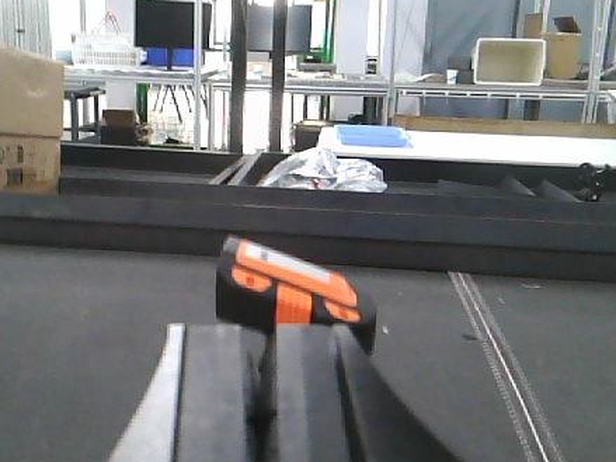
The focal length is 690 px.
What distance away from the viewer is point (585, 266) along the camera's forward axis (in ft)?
3.12

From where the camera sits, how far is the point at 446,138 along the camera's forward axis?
8.157ft

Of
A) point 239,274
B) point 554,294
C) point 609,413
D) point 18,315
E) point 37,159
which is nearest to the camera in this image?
point 239,274

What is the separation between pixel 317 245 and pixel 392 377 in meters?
0.33

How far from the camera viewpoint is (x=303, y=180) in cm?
168.3

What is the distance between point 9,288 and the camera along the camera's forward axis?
0.84 meters

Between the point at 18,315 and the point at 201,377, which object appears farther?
the point at 18,315

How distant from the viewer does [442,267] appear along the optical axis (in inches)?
38.14

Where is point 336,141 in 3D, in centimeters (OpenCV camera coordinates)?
(9.4, -29.9, 230.7)

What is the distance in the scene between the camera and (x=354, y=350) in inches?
4.14

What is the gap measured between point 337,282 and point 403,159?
1.59 meters

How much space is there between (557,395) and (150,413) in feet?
2.06

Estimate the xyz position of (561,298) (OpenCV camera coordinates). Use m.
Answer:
(0.310, 0.082, 0.888)

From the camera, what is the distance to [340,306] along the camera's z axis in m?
0.41

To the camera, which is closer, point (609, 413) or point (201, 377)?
point (201, 377)

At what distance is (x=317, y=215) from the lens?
964 mm

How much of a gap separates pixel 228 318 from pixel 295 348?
0.30 m

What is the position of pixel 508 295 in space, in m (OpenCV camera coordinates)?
(0.248, 0.080, 0.890)

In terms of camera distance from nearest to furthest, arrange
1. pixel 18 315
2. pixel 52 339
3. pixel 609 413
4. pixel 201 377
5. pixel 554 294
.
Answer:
pixel 201 377, pixel 609 413, pixel 52 339, pixel 18 315, pixel 554 294

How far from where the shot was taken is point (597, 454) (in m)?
0.57

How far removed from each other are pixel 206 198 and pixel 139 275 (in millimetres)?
337

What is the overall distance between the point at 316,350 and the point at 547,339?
72.0cm

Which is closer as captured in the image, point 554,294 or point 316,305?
point 316,305
